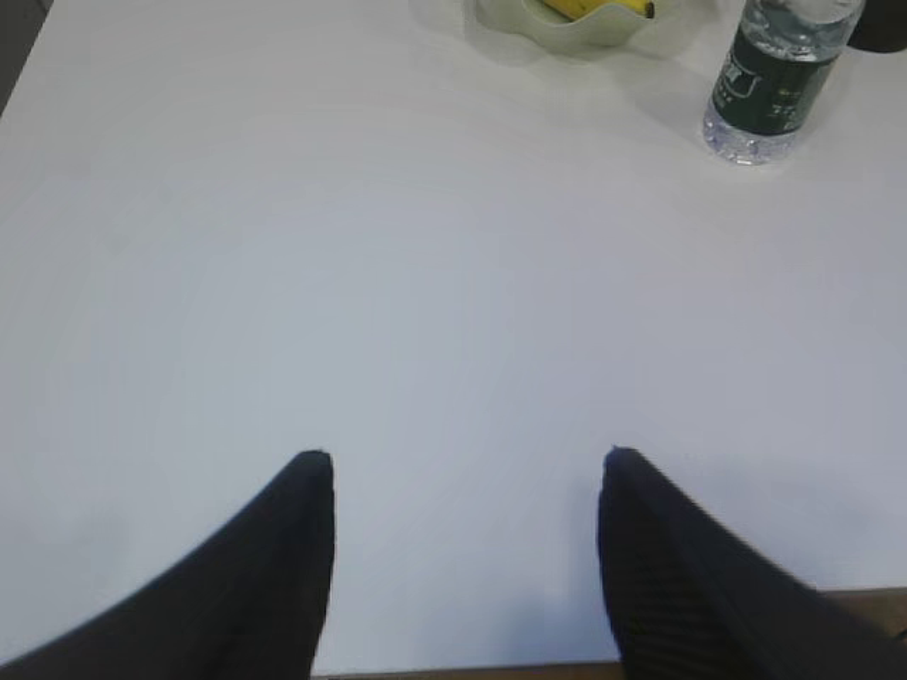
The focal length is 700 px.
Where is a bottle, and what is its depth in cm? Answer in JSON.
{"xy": [775, 78], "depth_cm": 40.0}
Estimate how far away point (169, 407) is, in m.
0.36
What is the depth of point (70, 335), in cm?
38.0
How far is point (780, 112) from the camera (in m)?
0.42
